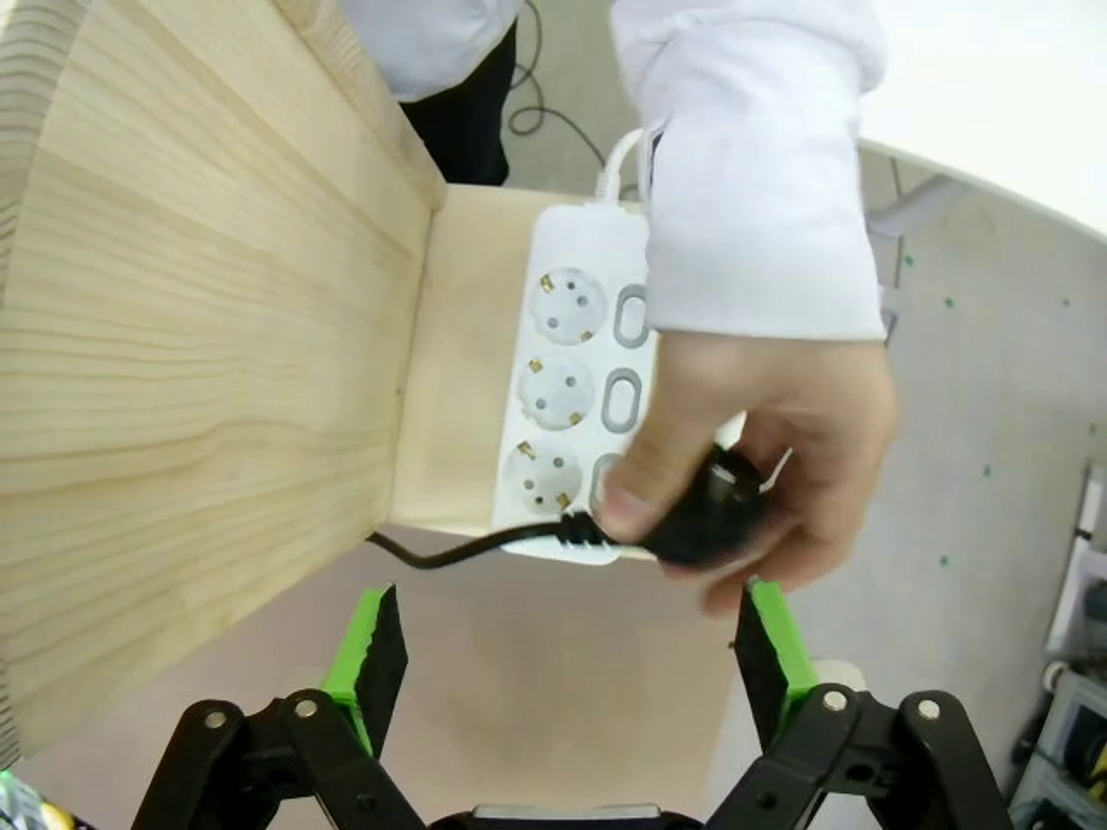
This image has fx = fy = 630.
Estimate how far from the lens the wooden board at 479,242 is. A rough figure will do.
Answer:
About 35 cm.
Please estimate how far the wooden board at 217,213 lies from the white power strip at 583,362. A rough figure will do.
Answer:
About 19 cm.
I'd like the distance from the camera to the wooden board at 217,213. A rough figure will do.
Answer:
About 14 cm.
